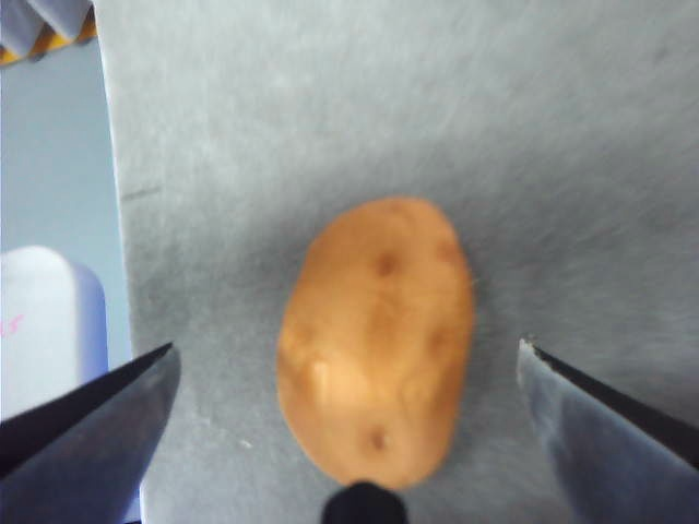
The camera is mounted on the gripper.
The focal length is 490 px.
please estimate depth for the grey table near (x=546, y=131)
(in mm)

211mm

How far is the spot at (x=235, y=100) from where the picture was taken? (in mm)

245mm

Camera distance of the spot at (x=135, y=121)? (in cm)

25.1cm

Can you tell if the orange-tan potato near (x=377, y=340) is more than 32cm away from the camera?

No

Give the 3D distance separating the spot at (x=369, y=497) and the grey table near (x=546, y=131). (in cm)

16.0cm

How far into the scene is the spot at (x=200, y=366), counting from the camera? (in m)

0.205m

